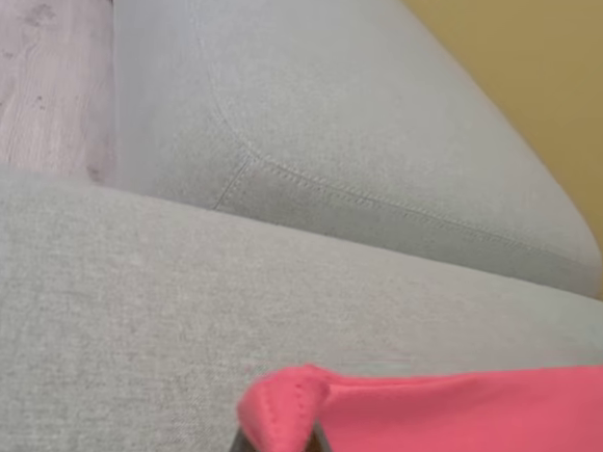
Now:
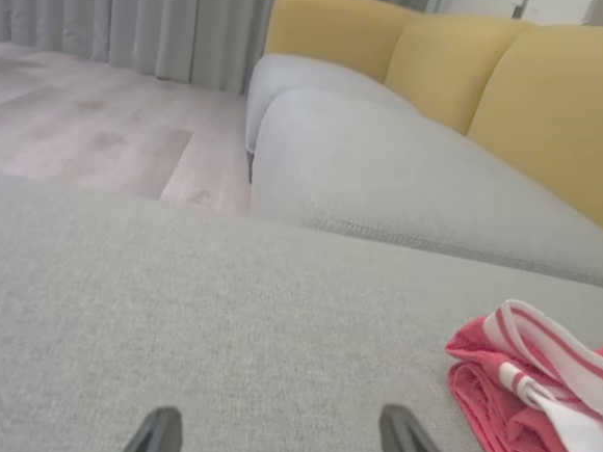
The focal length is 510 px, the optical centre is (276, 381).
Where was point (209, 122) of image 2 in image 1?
out of view
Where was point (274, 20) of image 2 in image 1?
out of view
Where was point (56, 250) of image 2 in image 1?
out of view
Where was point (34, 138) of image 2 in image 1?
out of view
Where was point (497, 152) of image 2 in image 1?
[425, 18]
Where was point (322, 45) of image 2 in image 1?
out of view
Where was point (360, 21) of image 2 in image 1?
out of view
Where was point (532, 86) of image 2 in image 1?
out of view
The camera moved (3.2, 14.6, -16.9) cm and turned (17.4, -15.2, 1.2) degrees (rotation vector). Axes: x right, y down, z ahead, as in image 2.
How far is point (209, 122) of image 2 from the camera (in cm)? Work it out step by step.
Match in image 1: out of view, so can't triangulate
Depth by eye: about 242.3 cm
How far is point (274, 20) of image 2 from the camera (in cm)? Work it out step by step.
Match in image 1: out of view, so can't triangulate
Depth by eye: about 246.8 cm
